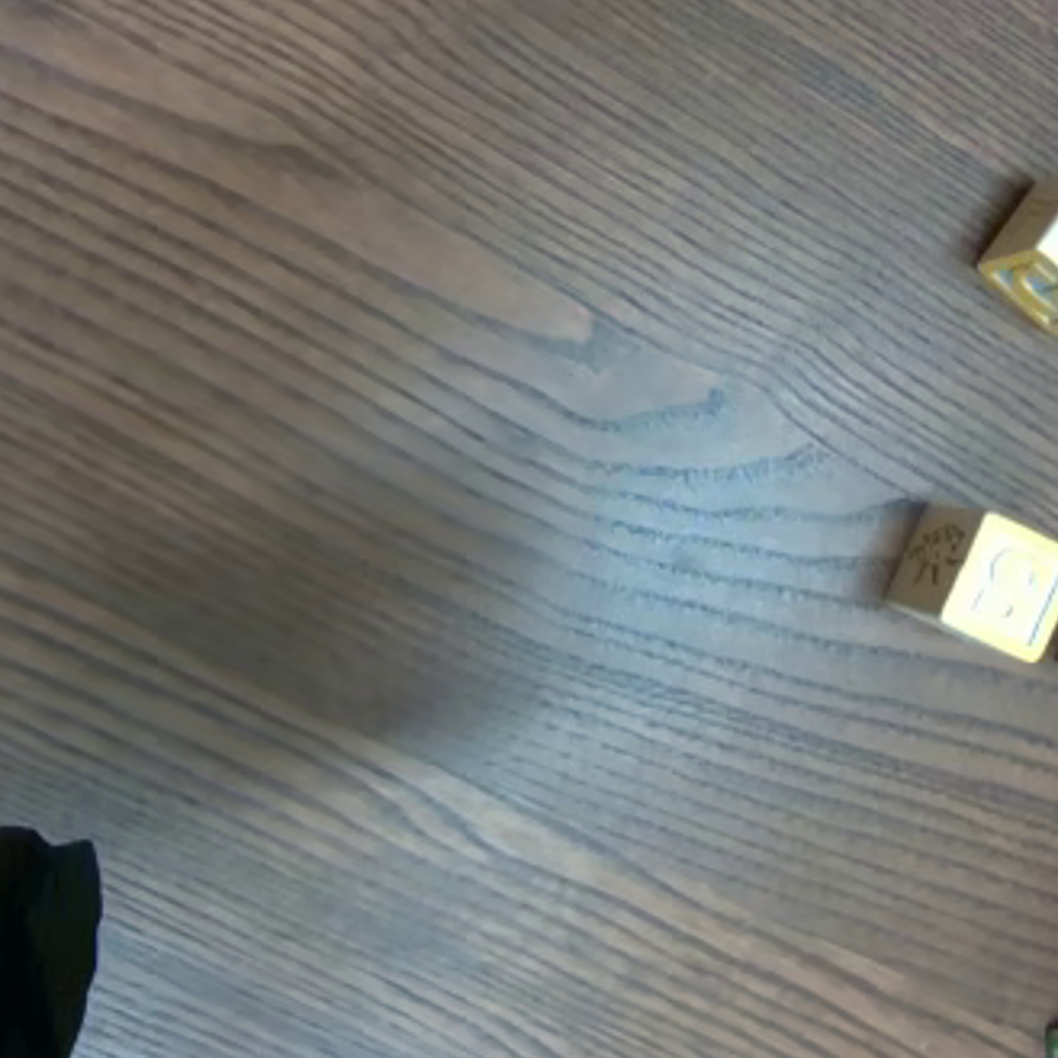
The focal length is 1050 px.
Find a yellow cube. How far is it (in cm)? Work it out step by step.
Position in the image: (988, 574)
Opposite edges: (962, 635), (1009, 522)
Apparent size = √((1009 - 962)² + (635 - 522)²) = 122 px
Actual size ≈ 3.1 cm
Depth = focal length · actual size / apparent size = 1050 · 3.1 / 122 = 26.7 cm
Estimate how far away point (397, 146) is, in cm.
25.9
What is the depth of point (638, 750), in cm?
28.0
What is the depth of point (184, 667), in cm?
25.8
